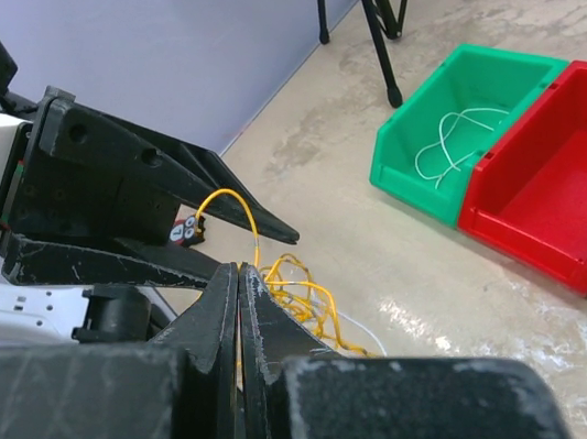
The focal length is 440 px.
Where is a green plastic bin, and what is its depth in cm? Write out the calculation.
Position in the image: (478, 77)
Edge pixels: (402, 200), (505, 50)
Apparent span = sqrt((505 - 402)**2 + (200 - 50)**2) = 182 px
True span ~ 18.5 cm
Depth = focal length * true span / apparent span = 440 * 18.5 / 182 = 44.7 cm
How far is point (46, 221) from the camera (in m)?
0.187
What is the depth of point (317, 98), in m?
0.707
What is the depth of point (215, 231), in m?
0.663
